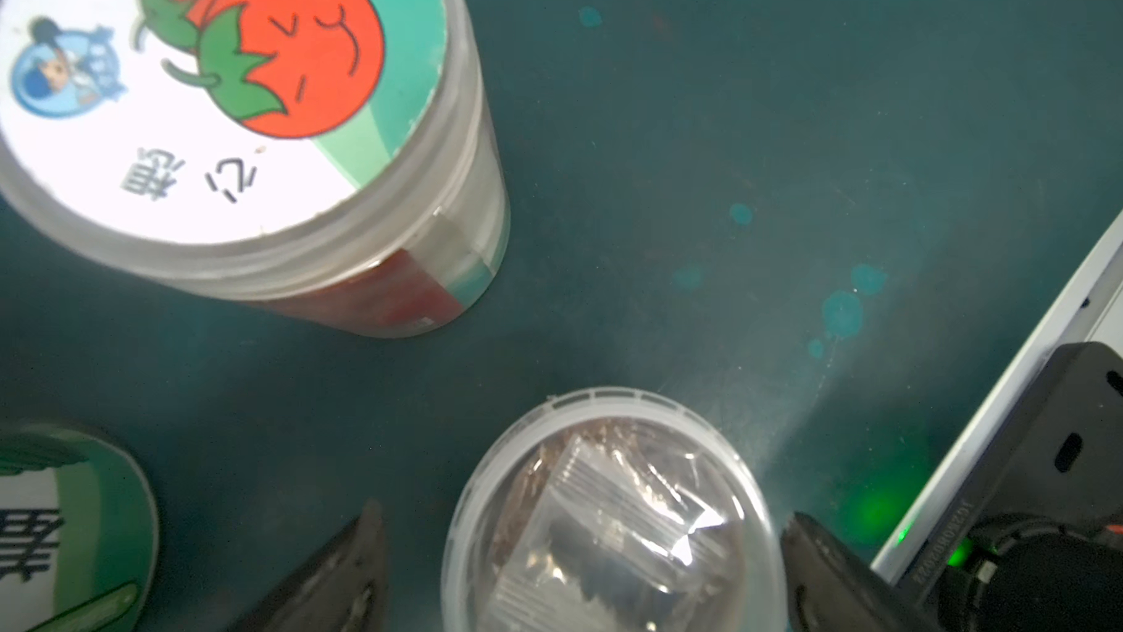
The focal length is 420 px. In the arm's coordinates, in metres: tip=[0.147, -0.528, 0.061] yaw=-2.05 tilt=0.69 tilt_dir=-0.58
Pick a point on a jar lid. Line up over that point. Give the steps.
Jar lid: at (224, 76)
Spot straight below the gripper: (574, 488)
Gap right in the image ≈ -0.065 m
Gap up in the image ≈ 0.079 m
Image right, in the arm's axes = (cos(yaw), sin(yaw)) = (cos(-2.05), sin(-2.05)) = (-0.461, -0.887)
Image up, in the arm's axes = (-sin(yaw), cos(yaw)) = (0.887, -0.461)
Move = gap right × image right + gap up × image up = -0.065 × (-0.461, -0.887) + 0.079 × (0.887, -0.461) = (0.100, 0.021) m
Goal = tip + move = (0.147, -0.528) + (0.100, 0.021) = (0.247, -0.507) m
Length of the move = √(0.100² + 0.021²) = 0.102 m
Lined up to begin with (within 0.02 m)? 0.102 ≥ 0.02, so no
